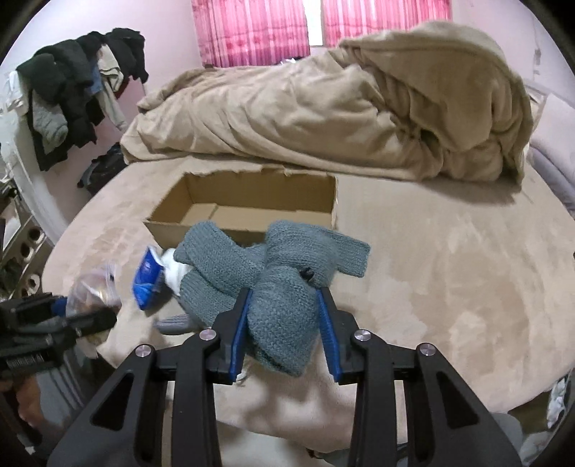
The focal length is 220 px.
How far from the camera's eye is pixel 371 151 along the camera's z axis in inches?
15.33

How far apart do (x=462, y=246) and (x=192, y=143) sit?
0.643 metres

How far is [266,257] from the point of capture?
5.04 inches

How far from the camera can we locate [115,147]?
1.279 meters

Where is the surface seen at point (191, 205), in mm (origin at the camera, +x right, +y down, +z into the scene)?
(-167, -54, 372)

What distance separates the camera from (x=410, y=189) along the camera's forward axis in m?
0.384

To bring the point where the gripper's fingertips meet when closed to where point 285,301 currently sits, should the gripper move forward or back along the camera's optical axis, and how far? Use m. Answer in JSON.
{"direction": "back", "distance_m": 0.028}

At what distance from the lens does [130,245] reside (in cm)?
32.4

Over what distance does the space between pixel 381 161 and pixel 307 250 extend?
1.203 feet

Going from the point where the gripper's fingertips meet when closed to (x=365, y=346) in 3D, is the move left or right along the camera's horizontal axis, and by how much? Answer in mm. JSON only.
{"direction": "right", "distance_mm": 28}

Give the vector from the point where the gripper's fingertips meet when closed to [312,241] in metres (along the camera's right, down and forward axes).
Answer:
(0.016, -0.033, 0.004)

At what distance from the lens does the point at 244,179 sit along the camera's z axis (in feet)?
1.073

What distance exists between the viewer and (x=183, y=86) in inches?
23.78

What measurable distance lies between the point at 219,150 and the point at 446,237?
0.519 meters

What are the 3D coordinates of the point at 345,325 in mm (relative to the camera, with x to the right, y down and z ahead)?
(26, 38, 85)

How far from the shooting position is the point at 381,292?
9.38 inches

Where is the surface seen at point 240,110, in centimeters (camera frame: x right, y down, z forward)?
(-10.1, -28.5, 44.2)

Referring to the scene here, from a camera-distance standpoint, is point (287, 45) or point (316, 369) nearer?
point (316, 369)

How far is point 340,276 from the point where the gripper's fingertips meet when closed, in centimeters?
14.8

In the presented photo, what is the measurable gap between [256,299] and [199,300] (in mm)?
45

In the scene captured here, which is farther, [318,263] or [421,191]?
[421,191]

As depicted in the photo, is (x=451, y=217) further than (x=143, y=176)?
No

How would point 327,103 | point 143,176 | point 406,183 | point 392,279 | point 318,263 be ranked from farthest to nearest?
point 143,176, point 406,183, point 327,103, point 392,279, point 318,263

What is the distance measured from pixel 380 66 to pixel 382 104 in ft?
0.292

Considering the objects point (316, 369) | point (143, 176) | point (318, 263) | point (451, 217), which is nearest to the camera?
point (318, 263)

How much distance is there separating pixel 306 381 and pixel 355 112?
42.9cm

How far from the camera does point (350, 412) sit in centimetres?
15.8
